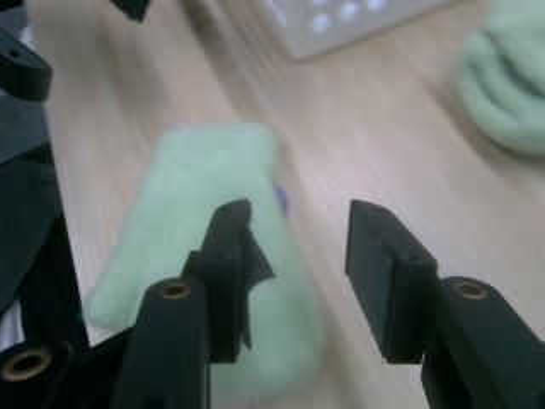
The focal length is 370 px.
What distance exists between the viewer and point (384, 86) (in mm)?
185

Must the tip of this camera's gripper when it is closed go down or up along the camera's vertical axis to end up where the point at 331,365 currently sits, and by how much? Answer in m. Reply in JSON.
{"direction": "down", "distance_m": 0.051}

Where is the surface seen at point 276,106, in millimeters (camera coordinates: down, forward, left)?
(-50, 187, -2)

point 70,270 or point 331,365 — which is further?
point 70,270

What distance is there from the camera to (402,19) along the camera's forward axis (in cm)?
19.5

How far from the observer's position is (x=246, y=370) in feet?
0.34

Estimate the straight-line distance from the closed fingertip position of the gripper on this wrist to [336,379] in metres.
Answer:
0.06

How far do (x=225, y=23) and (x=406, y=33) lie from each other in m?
0.10

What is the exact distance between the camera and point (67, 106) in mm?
207

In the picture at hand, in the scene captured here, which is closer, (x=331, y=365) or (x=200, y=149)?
(x=331, y=365)

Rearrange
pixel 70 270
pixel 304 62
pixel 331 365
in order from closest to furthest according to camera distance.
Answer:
pixel 331 365, pixel 304 62, pixel 70 270

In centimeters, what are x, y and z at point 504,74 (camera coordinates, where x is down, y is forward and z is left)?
(-5.4, 15.4, -9.6)

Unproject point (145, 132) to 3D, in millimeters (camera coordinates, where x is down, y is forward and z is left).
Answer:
(-38, 191, 66)

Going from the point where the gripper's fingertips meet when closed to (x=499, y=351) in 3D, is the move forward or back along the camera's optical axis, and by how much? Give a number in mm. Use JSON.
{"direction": "back", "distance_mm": 57}

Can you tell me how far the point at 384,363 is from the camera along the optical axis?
0.424 feet

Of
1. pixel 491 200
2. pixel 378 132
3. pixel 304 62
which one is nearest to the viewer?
pixel 491 200

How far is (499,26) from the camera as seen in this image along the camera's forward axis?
0.15 meters

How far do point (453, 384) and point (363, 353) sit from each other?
6.9cm

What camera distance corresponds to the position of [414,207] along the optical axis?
0.505 feet

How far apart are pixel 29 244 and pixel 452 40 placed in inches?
11.42

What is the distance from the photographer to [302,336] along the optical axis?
4.39 inches

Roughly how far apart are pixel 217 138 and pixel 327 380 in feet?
0.36

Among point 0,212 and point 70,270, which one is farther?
point 0,212

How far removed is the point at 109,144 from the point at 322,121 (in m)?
0.11

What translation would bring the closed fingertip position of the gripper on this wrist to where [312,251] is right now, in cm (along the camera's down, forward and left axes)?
(1.2, 3.8, -1.0)

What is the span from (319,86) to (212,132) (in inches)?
2.39

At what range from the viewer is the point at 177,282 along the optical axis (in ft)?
0.21
